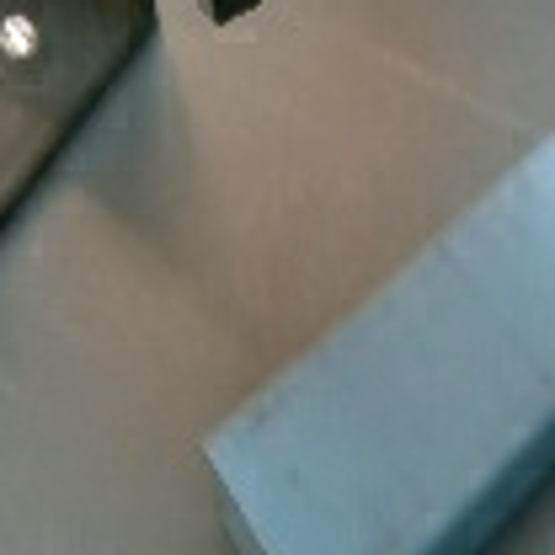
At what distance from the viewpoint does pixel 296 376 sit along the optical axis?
0.165 meters

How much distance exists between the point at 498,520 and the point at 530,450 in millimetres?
16

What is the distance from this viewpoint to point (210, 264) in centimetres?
21.1

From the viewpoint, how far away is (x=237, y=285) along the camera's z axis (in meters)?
0.207

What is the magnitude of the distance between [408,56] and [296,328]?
7.6 centimetres

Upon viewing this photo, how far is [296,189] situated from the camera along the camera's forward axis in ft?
0.721

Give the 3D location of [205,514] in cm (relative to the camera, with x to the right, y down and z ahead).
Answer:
(-1.5, 3.8, 18.1)

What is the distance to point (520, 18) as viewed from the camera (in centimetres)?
24.3

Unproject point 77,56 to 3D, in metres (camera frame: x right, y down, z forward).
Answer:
(-0.054, -0.046, 0.238)

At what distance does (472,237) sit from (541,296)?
18mm

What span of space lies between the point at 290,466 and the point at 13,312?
3.43 inches

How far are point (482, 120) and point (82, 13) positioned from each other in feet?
0.380

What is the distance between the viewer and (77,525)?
0.183 metres

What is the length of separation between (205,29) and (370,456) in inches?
5.09

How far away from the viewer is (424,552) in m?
0.148

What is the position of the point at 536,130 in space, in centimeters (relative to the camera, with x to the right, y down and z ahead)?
(7.1, -3.0, 22.3)

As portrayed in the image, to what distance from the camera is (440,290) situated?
0.561ft

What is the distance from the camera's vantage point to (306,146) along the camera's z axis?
22.6cm
